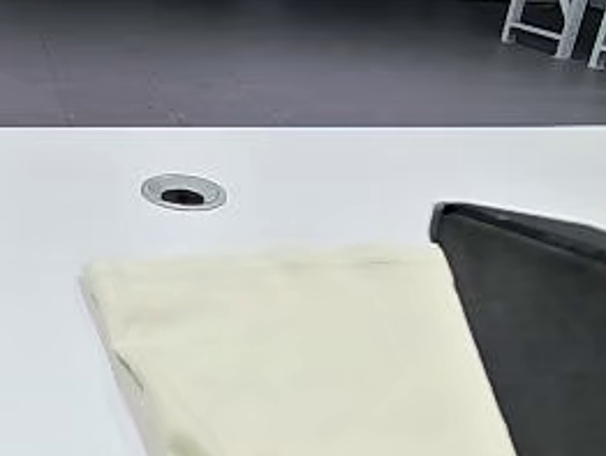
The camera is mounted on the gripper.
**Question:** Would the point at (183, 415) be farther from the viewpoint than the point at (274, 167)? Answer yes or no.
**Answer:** no

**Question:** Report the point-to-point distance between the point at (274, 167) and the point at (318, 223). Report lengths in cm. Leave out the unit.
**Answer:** 9.6

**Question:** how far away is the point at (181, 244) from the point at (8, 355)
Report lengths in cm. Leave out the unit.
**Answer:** 15.1

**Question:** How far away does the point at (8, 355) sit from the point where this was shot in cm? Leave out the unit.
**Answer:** 30.3

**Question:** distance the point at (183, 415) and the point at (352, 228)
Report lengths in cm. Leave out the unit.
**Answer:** 23.7

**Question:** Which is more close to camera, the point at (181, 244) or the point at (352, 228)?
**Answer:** point at (181, 244)

